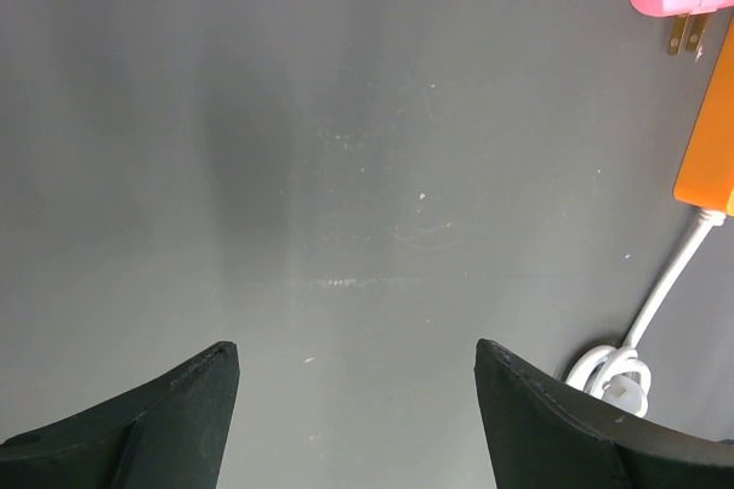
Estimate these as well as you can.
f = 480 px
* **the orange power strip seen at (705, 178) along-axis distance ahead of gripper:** 13 centimeters
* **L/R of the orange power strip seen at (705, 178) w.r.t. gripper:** Right
